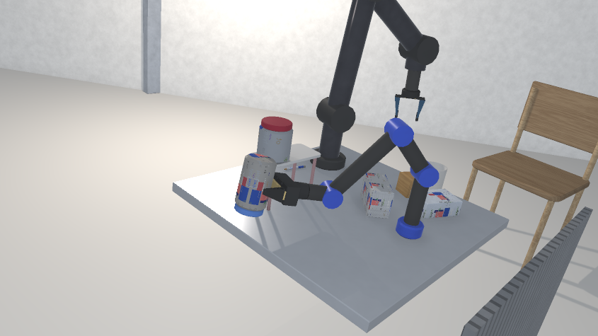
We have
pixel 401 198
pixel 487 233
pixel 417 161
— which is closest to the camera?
pixel 417 161

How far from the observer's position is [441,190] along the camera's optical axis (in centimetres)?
138.4

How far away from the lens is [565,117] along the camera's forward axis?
2.278 metres

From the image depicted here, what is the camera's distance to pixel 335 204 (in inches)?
45.19

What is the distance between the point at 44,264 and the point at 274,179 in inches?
48.92

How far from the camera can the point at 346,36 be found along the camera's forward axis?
140.4 centimetres

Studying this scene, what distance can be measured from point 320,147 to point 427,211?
426 mm

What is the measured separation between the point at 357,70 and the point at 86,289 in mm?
1282

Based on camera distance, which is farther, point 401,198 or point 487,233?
point 401,198

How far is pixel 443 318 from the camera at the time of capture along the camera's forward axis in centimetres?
185.4

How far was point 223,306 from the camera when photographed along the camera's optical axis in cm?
175.2

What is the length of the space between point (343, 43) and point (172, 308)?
1.129m

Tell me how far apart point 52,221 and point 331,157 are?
1.401 m

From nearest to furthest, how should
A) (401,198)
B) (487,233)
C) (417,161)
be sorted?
(417,161) < (487,233) < (401,198)

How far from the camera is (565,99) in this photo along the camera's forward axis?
2.265 metres

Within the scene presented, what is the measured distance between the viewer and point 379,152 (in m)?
1.089

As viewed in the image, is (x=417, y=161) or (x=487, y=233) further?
(x=487, y=233)

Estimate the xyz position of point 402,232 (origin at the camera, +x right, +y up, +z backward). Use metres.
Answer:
(0.268, -0.167, -1.186)

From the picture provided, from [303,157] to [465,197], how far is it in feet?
4.555

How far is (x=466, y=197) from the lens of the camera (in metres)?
2.332

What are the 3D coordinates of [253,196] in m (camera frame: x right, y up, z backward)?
(-0.104, -0.064, -1.046)

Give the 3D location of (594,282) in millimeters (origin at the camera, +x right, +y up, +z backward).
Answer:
(1468, -569, -2254)

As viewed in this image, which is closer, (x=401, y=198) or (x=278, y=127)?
(x=278, y=127)
